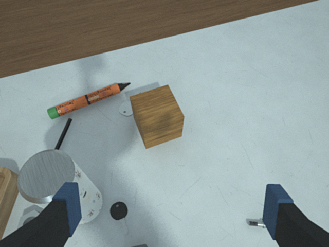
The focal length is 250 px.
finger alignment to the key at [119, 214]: 7 centimetres to the left, then 14 centimetres down
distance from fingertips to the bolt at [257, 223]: 25 centimetres
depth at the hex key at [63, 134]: 40 centimetres
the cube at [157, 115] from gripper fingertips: 23 centimetres
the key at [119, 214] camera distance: 34 centimetres
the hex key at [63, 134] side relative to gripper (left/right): left
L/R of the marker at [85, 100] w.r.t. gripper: left
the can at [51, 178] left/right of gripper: left
